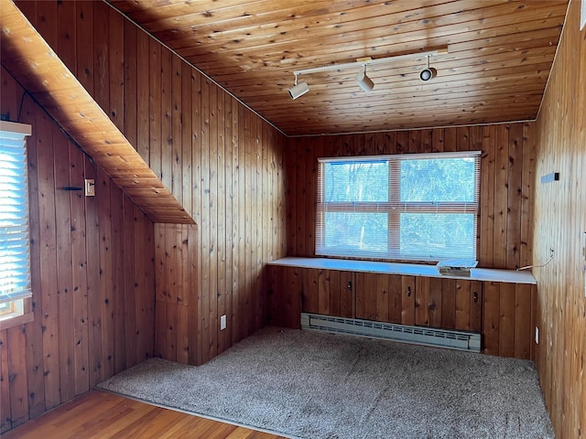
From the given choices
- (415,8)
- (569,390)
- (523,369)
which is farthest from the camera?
(523,369)

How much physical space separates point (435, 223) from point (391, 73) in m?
1.85

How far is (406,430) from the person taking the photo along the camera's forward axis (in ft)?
7.72

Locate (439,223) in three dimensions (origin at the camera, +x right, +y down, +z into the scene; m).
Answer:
(1.58, 0.04, 4.23)

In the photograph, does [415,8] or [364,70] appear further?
[364,70]

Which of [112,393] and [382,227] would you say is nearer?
[112,393]

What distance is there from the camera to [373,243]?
453 cm

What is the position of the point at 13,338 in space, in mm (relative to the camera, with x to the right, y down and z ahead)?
(-1711, 731, 2385)

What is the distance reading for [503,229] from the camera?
156 inches

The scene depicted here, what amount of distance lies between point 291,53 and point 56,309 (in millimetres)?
2430

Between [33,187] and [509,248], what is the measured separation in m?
4.15

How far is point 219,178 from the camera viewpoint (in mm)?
3535

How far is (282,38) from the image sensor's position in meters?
2.65

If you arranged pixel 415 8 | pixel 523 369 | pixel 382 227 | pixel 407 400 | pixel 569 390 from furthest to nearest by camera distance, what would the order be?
1. pixel 382 227
2. pixel 523 369
3. pixel 407 400
4. pixel 415 8
5. pixel 569 390

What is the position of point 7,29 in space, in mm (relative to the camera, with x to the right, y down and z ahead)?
(-1509, -1005, 2062)

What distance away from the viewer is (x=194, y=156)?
3223 mm

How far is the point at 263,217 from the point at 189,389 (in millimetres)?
1972

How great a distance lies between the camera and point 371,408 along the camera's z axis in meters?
2.61

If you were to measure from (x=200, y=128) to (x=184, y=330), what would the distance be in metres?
1.73

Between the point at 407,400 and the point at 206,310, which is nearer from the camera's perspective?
the point at 407,400

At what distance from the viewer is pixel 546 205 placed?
2.92 metres

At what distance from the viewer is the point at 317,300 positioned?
4.20 metres

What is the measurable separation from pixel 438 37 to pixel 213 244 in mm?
2359
